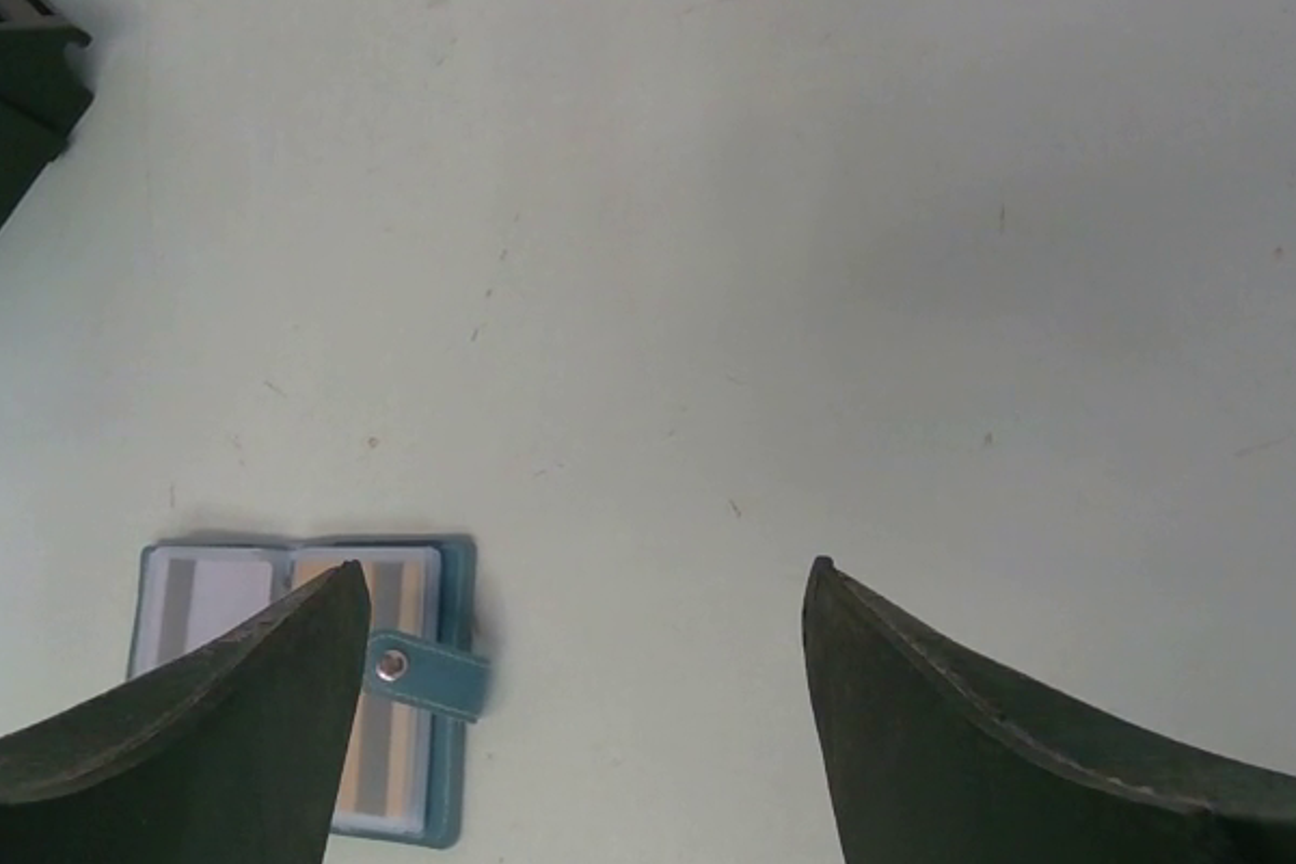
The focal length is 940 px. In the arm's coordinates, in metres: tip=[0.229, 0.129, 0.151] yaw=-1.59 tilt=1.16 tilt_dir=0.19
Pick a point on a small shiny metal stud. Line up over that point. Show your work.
Small shiny metal stud: pixel (394, 662)
Where the gripper would land: (792, 641)
Error right in the image ≈ -0.119 m
Error up in the image ≈ -0.005 m
Image right, in the arm's axes = (cos(yaw), sin(yaw)) = (cos(-1.59), sin(-1.59)) = (-0.019, -1.000)
Image up, in the arm's axes = (-sin(yaw), cos(yaw)) = (1.000, -0.019)
Move = error right × image right + error up × image up = -0.119 × (-0.019, -1.000) + (-0.005) × (1.000, -0.019) = (-0.003, 0.119) m
Target = tip + move = (0.229, 0.129) + (-0.003, 0.119) = (0.226, 0.248) m
Distance to move = √((-0.003)² + 0.119²) = 0.119 m
Lined up already (within 0.02 m)? 0.119 ≥ 0.02, so no
